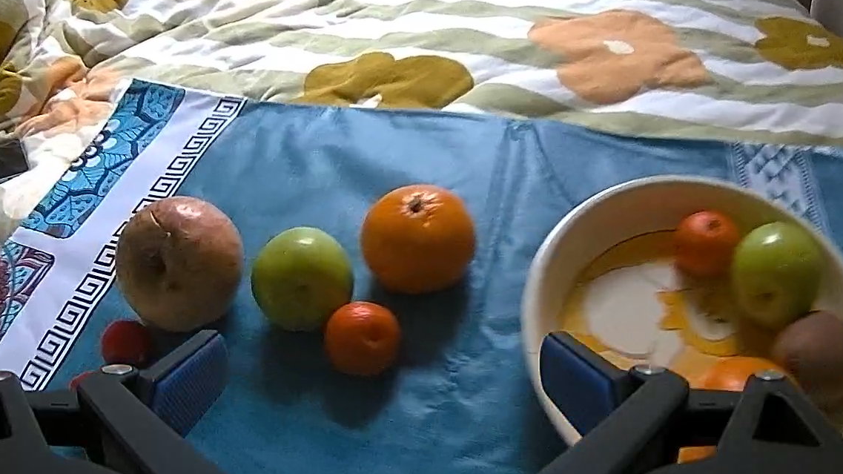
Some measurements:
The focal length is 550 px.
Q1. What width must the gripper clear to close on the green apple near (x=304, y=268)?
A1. 5.3 cm

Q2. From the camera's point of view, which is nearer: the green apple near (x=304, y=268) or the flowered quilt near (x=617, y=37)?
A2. the green apple

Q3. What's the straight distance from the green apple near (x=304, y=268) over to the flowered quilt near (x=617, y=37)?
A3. 76.3 cm

